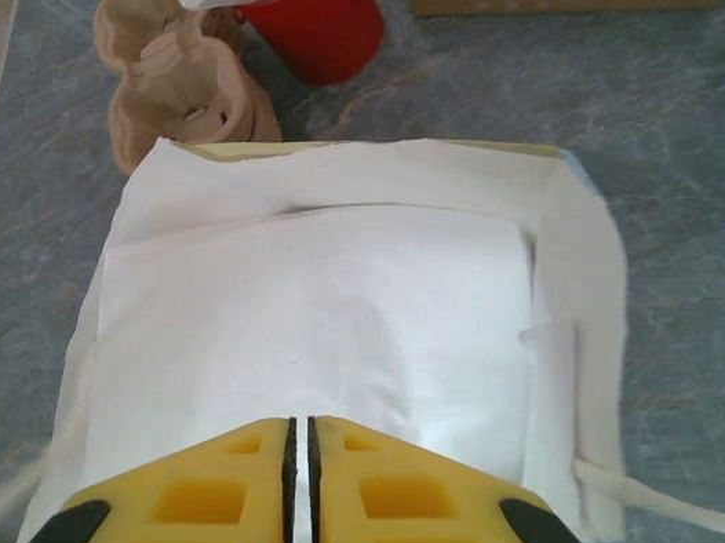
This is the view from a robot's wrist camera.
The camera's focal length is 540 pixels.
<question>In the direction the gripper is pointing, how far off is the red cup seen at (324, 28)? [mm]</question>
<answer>348 mm</answer>
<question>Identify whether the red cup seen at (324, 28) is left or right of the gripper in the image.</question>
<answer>Right</answer>
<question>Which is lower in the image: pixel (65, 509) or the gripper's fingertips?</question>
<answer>Pixel (65, 509)</answer>
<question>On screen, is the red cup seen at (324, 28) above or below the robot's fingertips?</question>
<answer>Above</answer>
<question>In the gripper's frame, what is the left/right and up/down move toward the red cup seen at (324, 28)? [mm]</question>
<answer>17 mm to the right / 39 mm up</answer>
